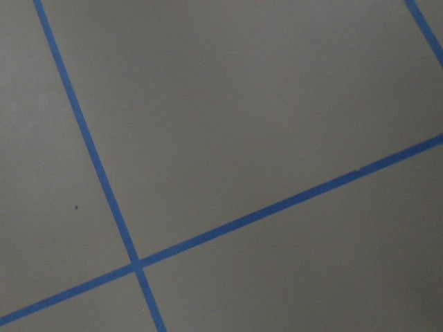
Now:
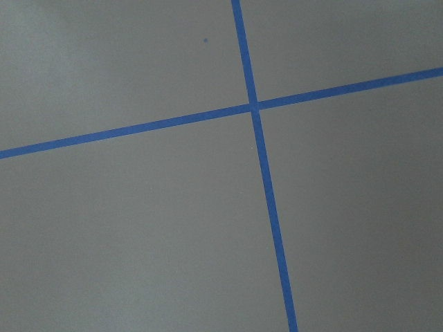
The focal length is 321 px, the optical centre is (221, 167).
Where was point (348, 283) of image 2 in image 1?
out of view
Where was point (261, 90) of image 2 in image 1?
[141, 247]
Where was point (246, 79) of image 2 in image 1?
[123, 238]
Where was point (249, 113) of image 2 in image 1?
[133, 274]
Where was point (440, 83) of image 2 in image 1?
[318, 201]
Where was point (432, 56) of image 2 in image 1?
[302, 174]
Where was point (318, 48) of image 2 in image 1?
[187, 192]
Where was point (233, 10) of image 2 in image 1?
[97, 171]
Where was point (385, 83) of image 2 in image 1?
[262, 213]
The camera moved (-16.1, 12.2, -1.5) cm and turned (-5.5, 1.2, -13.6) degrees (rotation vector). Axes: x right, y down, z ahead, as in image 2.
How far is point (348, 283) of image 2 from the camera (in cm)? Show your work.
Match in image 1: out of view, so can't triangulate
Estimated depth ≈ 37.2 cm
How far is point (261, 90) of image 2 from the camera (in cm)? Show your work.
Match in image 1: (141, 247)
Lens distortion: small
Corrected for the turn = (141, 247) rotated by (5.5, -1.2, 13.6) degrees = (122, 194)
Shift in x = 122 − 261 = -139 px
Pixels from centre = 122 − 221 = -99 px
Depth = (focal length × move right − pixels from centre × move ahead) ÷ shift = (321 × (-16.1) − (-99) × (-1.5)) ÷ (-139) = (-5168.1 − 148.5) ÷ (-139) = -5316.6 ÷ (-139) = 38.2 cm
